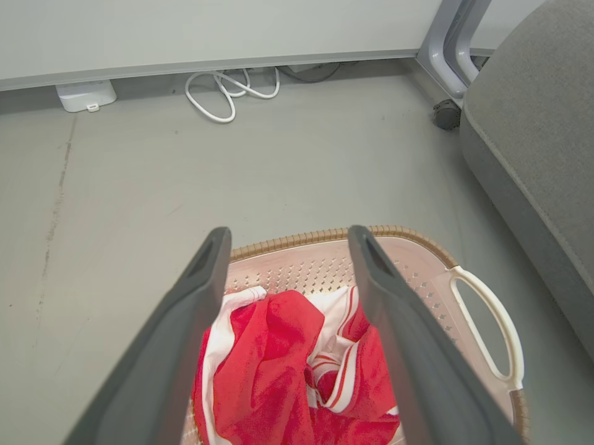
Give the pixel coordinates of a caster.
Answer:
(446, 114)

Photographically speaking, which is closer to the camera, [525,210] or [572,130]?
[572,130]

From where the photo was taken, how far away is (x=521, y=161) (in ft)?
1.359

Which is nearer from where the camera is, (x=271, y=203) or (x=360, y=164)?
(x=271, y=203)

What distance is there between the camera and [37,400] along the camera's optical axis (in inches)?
13.32

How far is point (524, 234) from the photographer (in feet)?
1.460

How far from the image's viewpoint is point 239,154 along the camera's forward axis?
1.808 feet

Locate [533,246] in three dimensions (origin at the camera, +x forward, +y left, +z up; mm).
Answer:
(432, -349, -36)

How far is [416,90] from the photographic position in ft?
2.355

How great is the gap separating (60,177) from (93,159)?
0.190 feet

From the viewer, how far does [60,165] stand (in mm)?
494

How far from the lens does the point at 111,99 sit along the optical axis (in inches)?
22.62

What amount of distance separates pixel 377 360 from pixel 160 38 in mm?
575

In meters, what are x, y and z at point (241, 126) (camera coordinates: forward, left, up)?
(0.589, 0.108, 0.190)

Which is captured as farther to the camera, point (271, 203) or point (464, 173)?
point (464, 173)

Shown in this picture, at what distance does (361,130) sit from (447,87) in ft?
0.700

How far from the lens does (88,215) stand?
45.7cm

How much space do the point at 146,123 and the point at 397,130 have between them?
1.655ft
